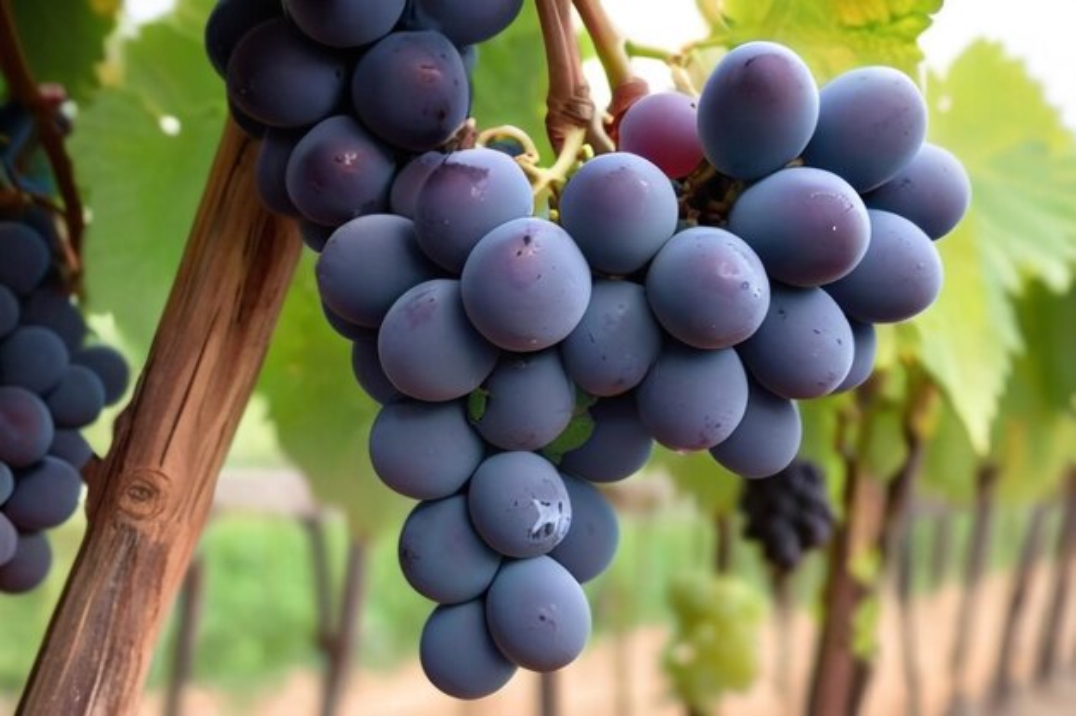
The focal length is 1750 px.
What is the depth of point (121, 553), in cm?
31.5
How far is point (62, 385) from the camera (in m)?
0.374
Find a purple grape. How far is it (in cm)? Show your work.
Position in the image: (803, 225)
Endpoints: (734, 205), (865, 244)
Size in pixels = sqrt((865 - 734)^2 + (244 - 205)^2) = 137 px
Real size ≈ 2.2 cm
Distance = focal length * real size / size in pixels = 1750 * 2.2 / 137 = 28.1 cm
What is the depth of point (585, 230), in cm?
28.4
